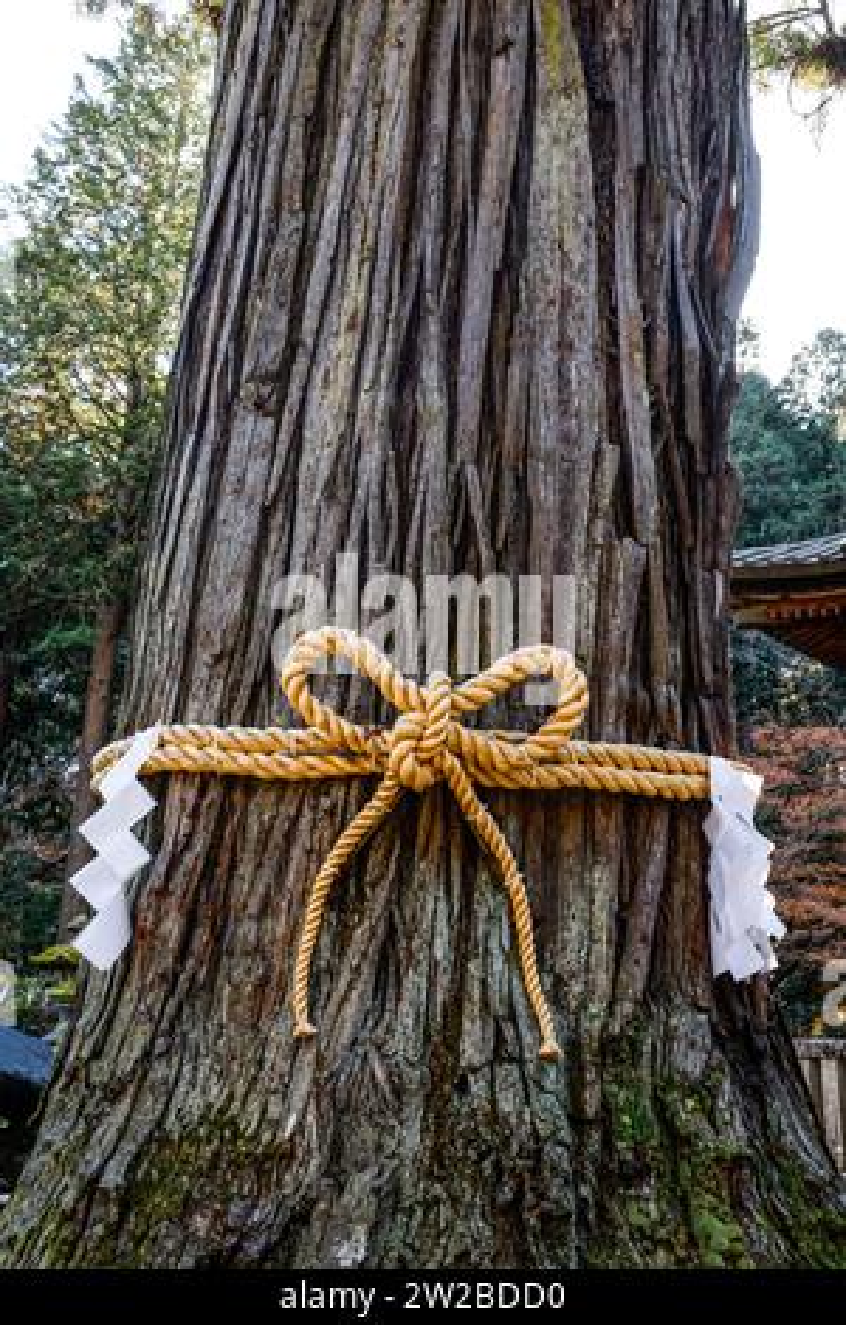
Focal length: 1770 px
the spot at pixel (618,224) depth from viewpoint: 13.8 ft
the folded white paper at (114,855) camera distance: 12.3 ft
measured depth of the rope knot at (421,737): 11.7 ft
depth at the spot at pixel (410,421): 13.1 ft
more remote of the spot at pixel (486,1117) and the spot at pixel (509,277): The spot at pixel (509,277)
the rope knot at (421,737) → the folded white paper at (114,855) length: 2.4 ft
